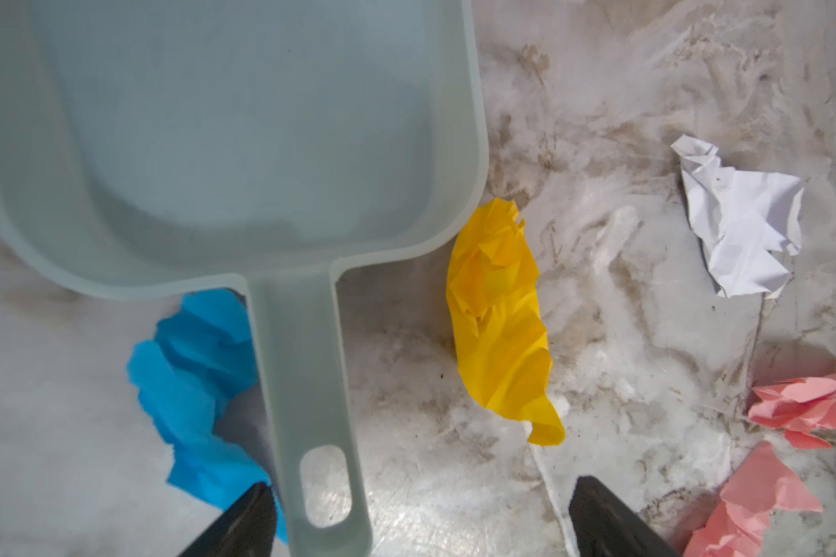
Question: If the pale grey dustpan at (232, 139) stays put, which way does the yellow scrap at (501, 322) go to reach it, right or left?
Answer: left

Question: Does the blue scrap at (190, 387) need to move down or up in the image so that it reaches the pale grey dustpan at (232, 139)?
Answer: up

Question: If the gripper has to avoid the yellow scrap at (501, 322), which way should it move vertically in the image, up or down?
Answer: down

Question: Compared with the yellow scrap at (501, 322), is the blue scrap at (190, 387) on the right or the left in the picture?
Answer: left

